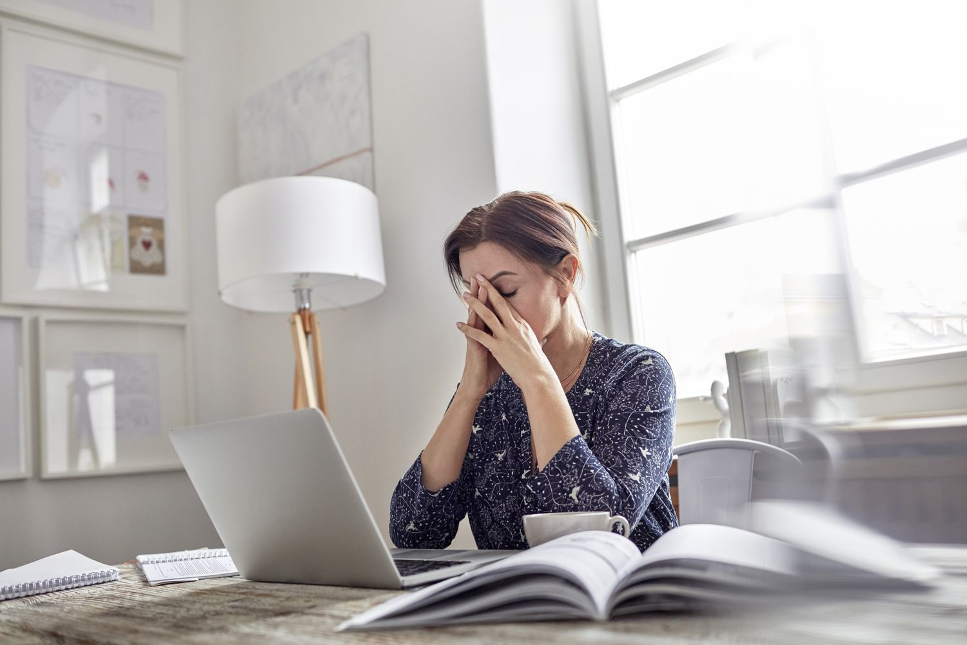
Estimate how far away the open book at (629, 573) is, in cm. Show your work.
Edge pixels: (339, 625), (927, 584)
Physical size ≈ 39.4 cm
Size in the image = sqrt((927 - 339)^2 + (625 - 584)^2) = 589 px
Focal length ≈ 780 px
Depth = focal length * physical size / size in the image = 780 * 39.4 / 589 = 52.2 cm
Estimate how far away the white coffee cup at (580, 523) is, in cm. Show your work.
Edge pixels: (523, 532), (627, 521)
Physical size ≈ 10.4 cm
Size in the image = sqrt((627 - 523)^2 + (532 - 521)^2) = 105 px
Depth = focal length * physical size / size in the image = 780 * 10.4 / 105 = 77.3 cm
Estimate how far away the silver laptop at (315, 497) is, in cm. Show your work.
Edge pixels: (170, 434), (512, 553)
Physical size ≈ 34.9 cm
Size in the image = sqrt((512 - 170)^2 + (553 - 434)^2) = 362 px
Depth = focal length * physical size / size in the image = 780 * 34.9 / 362 = 75.2 cm
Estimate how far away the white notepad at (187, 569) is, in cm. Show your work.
Edge pixels: (141, 570), (232, 560)
Physical size ≈ 12.3 cm
Size in the image = sqrt((232 - 141)^2 + (570 - 560)^2) = 92 px
Depth = focal length * physical size / size in the image = 780 * 12.3 / 92 = 104.3 cm
